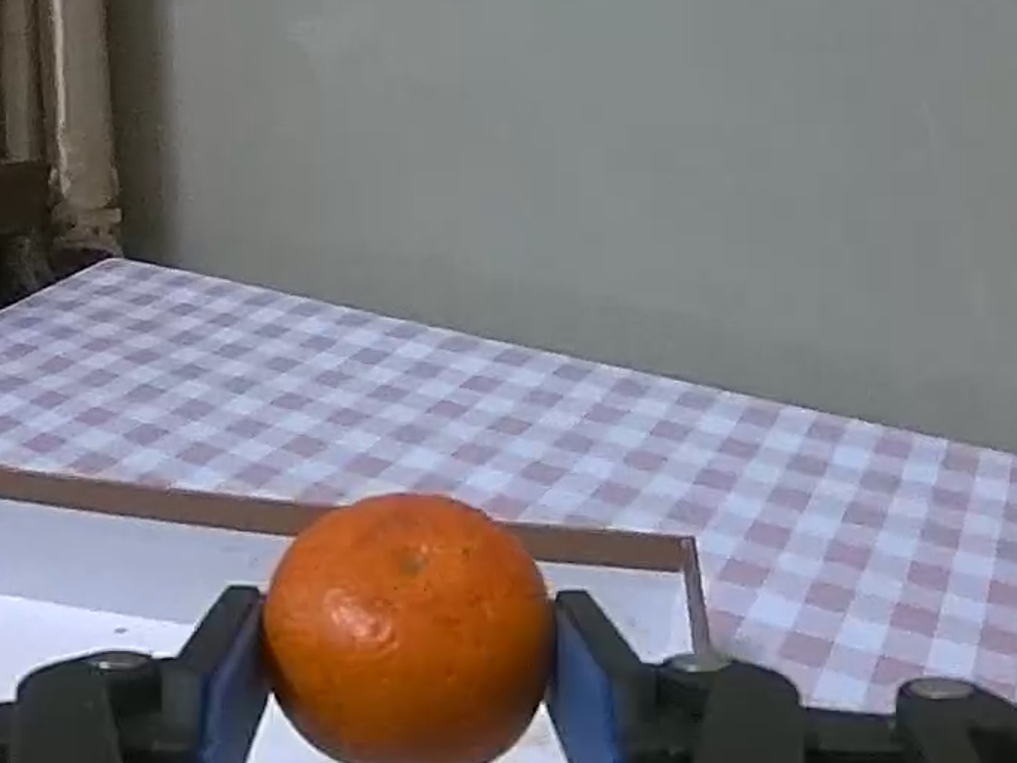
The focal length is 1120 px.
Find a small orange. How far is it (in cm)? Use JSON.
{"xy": [406, 614], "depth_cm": 12.1}
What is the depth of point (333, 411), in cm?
47.5
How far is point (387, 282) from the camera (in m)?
0.63
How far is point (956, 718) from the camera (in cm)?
8.3
